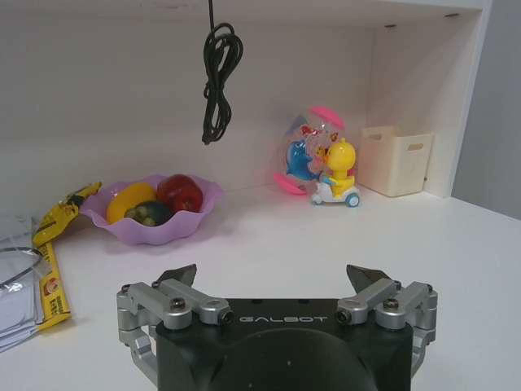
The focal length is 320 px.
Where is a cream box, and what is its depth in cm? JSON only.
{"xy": [396, 159], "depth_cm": 60.9}
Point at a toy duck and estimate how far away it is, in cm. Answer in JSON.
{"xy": [335, 173], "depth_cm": 58.4}
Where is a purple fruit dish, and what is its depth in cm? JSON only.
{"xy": [151, 207], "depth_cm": 46.3}
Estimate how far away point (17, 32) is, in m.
0.462
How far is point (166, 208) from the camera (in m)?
0.480
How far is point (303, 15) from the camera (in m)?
0.533
